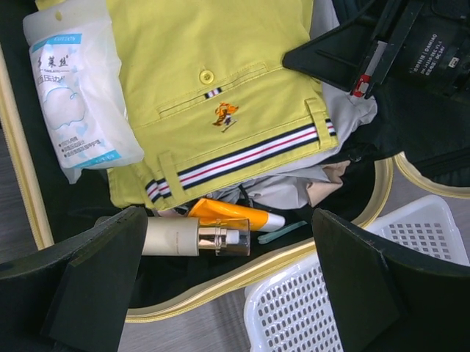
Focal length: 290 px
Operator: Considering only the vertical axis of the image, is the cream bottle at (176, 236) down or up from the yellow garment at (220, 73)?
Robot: down
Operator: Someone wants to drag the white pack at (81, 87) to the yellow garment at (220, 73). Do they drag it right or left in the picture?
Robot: right
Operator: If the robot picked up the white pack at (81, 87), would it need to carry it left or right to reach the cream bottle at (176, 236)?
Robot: right
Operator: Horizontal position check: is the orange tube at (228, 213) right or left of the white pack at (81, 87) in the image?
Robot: right
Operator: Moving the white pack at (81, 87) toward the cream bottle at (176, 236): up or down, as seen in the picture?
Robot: down
